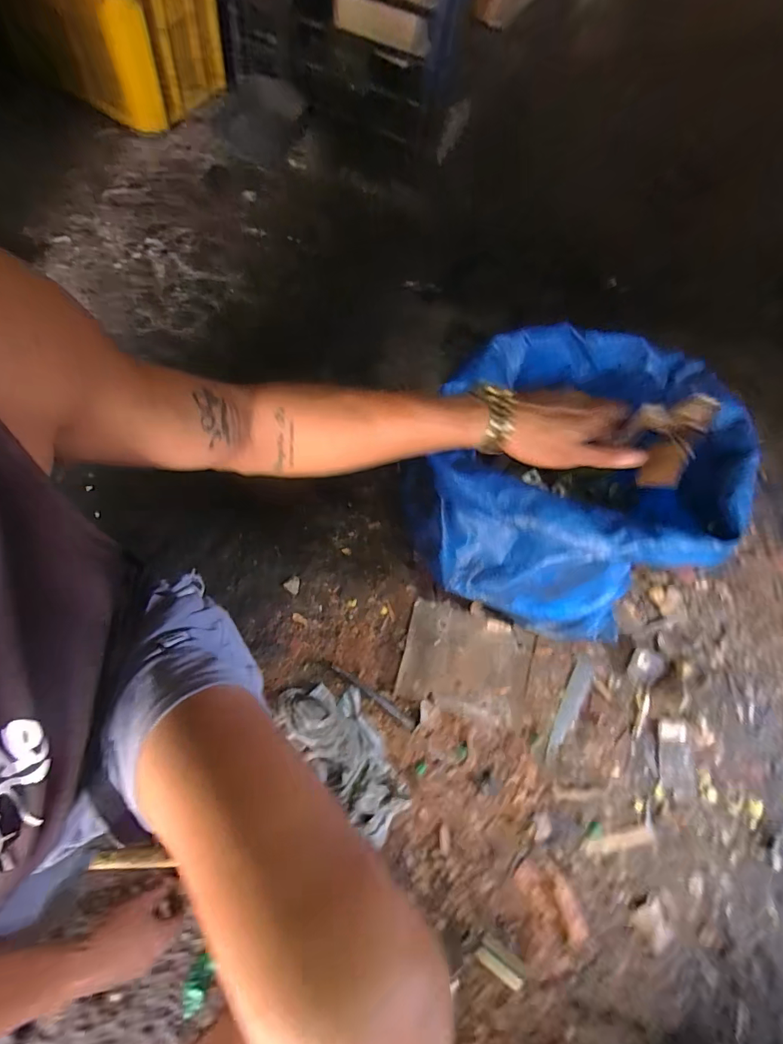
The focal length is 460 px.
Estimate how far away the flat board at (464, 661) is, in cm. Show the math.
Endpoints: (405, 642), (529, 675)
Actual span ≈ 21.6 cm
Span in pixels = sqrt((529 - 405)^2 + (675 - 642)^2) = 128 px
Distance = focal length * actual span / span in pixels = 460 * 21.6 / 128 = 77.6 cm
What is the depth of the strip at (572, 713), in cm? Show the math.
Endpoints: (589, 656), (551, 760)
Actual span ≈ 18.2 cm
Span in pixels = sqrt((589 - 551)^2 + (760 - 656)^2) = 111 px
Distance = focal length * actual span / span in pixels = 460 * 18.2 / 111 = 75.4 cm
